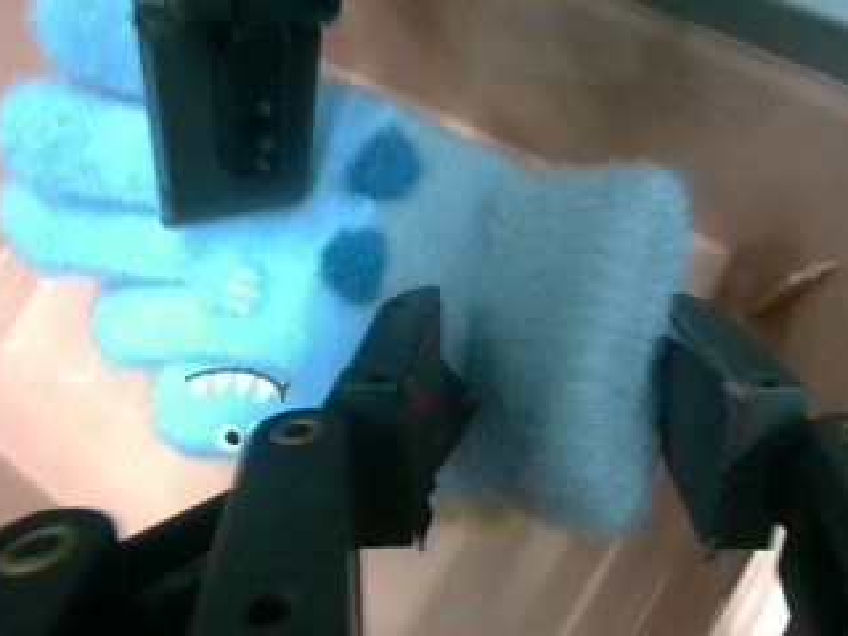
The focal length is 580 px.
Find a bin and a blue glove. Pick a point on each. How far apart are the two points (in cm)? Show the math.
Bin: pixel (846, 139), depth ≈ 9.7 cm
Blue glove: pixel (237, 303), depth ≈ 11.2 cm
Offset in the image plane ≈ 11.3 cm
Depth offset = 11.2 − 9.7 = 1.5 cm
Distance = √(offset in the image plane² + depth offset²) = √(11.3² + 1.5²) = 11.4 cm
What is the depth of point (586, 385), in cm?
9.7
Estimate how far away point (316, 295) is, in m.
0.112
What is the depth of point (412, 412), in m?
0.075
